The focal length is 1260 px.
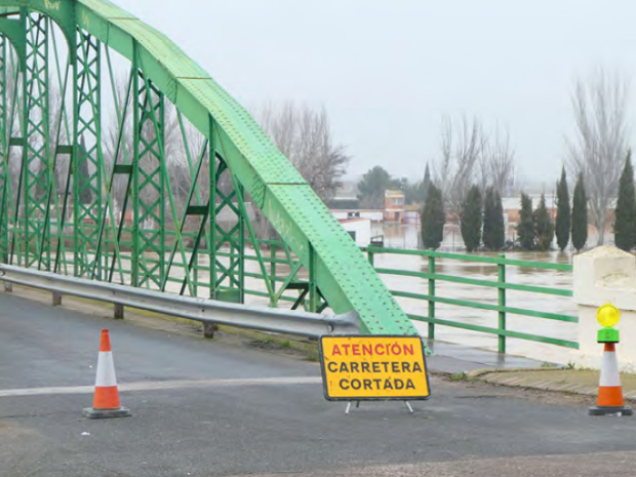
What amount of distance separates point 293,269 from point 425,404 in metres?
5.34

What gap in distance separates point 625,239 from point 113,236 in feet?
162

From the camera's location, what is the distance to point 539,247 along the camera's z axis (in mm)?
70008

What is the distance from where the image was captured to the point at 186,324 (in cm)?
1879

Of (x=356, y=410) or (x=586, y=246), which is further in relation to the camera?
(x=586, y=246)

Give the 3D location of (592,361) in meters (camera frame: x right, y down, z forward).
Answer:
(2.90, 1.30, 13.34)

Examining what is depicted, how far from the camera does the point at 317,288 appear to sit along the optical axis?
50.7 ft

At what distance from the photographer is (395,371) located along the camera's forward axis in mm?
11086

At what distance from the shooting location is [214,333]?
17395mm

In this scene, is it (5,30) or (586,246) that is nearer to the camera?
(5,30)

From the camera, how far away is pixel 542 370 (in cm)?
1335

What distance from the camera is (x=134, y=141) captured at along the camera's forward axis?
793 inches

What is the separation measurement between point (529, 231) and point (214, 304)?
179 feet

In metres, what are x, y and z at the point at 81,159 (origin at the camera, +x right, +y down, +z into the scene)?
(-4.38, -1.46, 23.35)

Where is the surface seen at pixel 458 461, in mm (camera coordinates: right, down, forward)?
(945, 1503, 8505)

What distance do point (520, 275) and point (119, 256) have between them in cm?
2855

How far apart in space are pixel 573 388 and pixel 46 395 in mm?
4986

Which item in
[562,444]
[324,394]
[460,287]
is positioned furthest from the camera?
[460,287]

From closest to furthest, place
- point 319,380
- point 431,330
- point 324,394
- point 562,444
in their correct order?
point 562,444, point 324,394, point 319,380, point 431,330

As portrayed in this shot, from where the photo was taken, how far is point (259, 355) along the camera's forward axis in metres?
15.3

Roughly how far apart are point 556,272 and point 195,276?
30.1 metres

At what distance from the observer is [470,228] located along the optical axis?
229 ft
